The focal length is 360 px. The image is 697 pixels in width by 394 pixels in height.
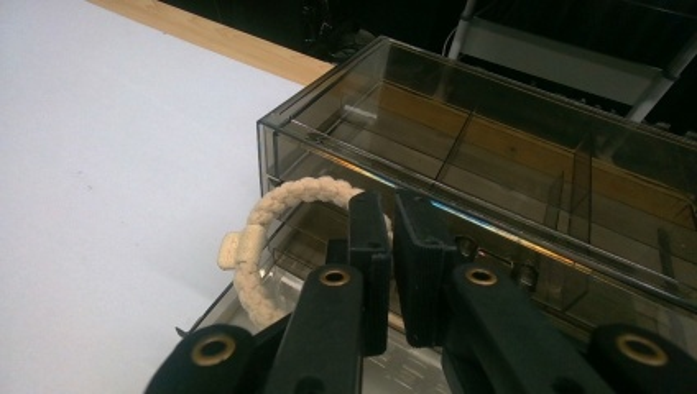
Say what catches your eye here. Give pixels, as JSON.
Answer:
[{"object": "cream bracelet", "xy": [275, 238]}]

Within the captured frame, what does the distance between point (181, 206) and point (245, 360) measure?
0.724 ft

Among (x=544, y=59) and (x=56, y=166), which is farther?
(x=544, y=59)

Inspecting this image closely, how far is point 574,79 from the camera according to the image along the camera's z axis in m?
1.387

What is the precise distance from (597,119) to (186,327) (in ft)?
0.858

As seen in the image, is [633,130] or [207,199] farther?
[207,199]

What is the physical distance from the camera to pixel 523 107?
0.222m

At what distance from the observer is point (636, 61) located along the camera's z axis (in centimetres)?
128.7

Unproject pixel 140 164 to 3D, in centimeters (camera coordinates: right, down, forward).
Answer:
(-15.9, -2.4, 27.2)

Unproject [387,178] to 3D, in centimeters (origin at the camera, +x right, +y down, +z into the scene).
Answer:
(1.5, -0.7, 14.3)

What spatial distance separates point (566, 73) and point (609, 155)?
56.73 inches

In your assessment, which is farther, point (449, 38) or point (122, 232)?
point (449, 38)

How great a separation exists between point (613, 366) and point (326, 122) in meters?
0.170

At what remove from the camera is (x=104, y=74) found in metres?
0.351

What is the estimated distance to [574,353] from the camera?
0.163 feet

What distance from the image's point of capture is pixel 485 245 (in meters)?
0.140

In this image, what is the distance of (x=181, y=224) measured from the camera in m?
0.238

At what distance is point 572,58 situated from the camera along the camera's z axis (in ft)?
4.423
